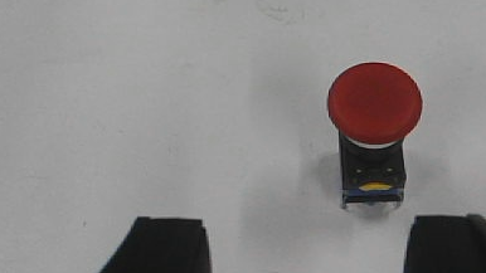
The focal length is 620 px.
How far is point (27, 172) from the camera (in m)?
0.321
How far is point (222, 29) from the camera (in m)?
0.367
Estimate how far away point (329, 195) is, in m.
0.312
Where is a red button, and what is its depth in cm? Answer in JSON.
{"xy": [374, 97], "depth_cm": 25.1}
